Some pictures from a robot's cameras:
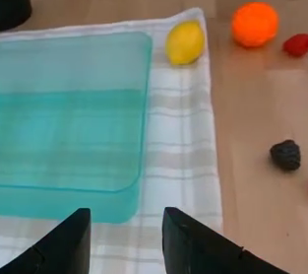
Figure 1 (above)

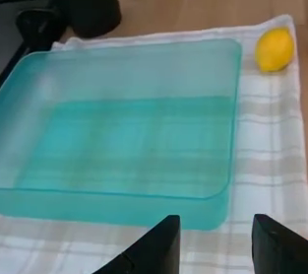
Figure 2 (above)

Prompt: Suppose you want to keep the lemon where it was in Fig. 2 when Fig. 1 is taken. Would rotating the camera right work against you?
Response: yes

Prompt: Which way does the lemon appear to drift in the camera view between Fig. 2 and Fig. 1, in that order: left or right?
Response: left

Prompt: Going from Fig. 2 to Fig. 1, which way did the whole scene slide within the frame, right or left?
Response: left

